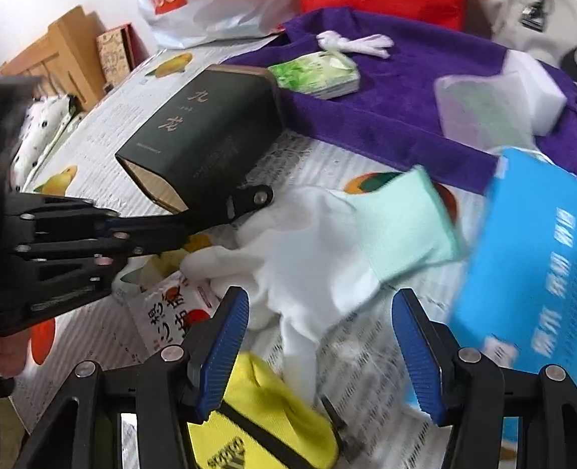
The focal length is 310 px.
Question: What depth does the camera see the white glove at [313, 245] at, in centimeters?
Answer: 20.0 cm

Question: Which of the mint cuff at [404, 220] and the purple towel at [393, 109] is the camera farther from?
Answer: the purple towel

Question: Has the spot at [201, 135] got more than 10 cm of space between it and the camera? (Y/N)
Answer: Y

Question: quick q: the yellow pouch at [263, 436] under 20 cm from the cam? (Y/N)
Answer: Y

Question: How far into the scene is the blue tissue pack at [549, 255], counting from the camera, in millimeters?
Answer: 106 mm

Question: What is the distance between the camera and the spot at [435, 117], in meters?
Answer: 0.237 m

